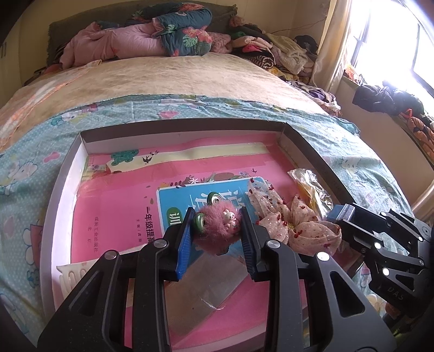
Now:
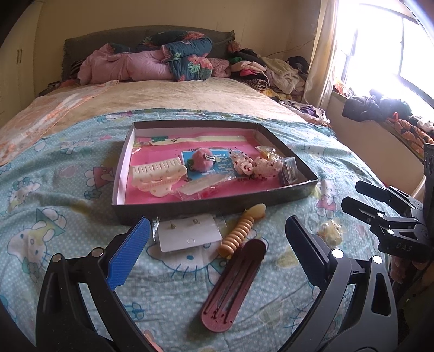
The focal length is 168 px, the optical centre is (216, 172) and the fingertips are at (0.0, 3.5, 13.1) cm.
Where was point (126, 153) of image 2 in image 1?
[62, 197]
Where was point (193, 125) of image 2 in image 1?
[181, 129]
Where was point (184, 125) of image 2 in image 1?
[166, 130]
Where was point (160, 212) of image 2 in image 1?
out of view
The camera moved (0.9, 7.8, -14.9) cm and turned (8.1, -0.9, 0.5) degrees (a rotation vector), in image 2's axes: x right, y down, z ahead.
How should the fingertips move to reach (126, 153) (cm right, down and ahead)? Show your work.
In image 1: (62, 197)
Lens distortion: too large to triangulate
Estimated depth: about 24.3 cm
Right of the camera: about -14.7 cm
Down from the camera: about -3.0 cm
From the fingertips = (right, down, depth) - fingertips = (-14.7, -3.0, 24.3) - (0.0, 3.5, 13.1) = (-14.7, -6.5, 11.2) cm
Is that point where the fingertips would close? no
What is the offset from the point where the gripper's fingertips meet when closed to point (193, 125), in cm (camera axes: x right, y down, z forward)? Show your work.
In image 1: (181, 129)
Lens distortion: small
With the camera's turn undone = (181, 129) rotated by (-8.1, 0.9, -0.5) degrees = (184, 154)
Shift in y = 154 - 125 = 29 px
Pixels from centre = 154 - 172 = -18 px
Depth = (focal length * move down - pixels from centre * move ahead) / shift = (168 * 7.8 - (-18) * (-14.9)) / 29 = (1310.4 - 268.2) / 29 = 1042.2 / 29 = 35.9 cm
Right of the camera: about -5.1 cm
Down from the camera: about -10.4 cm
From the fingertips = (right, down, depth) - fingertips = (-5.1, -10.4, 35.9) - (0.0, 3.5, 13.1) = (-5.1, -13.9, 22.8) cm
Is that point where the fingertips would close? no
